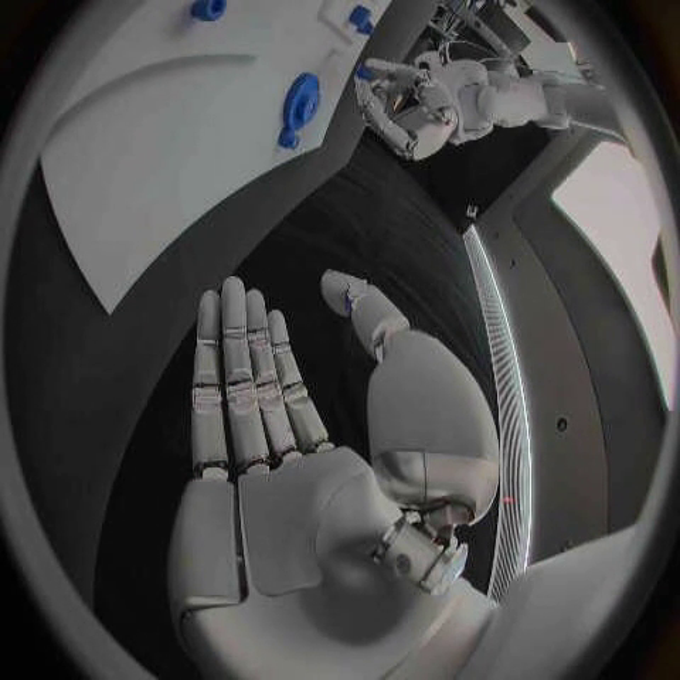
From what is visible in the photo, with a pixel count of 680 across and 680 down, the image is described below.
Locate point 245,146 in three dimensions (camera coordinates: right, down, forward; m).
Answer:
(-0.088, -0.151, 0.136)

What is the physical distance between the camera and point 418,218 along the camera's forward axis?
68.39 inches

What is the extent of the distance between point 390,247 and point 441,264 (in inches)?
27.28

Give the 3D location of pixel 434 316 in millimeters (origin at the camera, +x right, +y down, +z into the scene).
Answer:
(681, -125, 1204)

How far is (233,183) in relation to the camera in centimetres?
15.4

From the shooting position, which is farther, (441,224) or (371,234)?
(441,224)

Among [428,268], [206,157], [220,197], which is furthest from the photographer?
[428,268]

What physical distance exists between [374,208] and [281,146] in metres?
1.394

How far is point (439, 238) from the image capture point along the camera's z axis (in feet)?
6.002

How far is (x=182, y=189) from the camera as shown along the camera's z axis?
0.098 m

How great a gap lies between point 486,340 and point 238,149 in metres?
2.164

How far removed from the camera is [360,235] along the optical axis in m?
1.145

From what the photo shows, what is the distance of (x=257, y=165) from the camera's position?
172 mm

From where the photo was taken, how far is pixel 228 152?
12.1 centimetres

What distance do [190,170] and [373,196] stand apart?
1.696 meters

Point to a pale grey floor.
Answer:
(629, 242)

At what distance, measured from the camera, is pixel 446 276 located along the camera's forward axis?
1.546 metres

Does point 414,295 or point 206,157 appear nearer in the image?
point 206,157
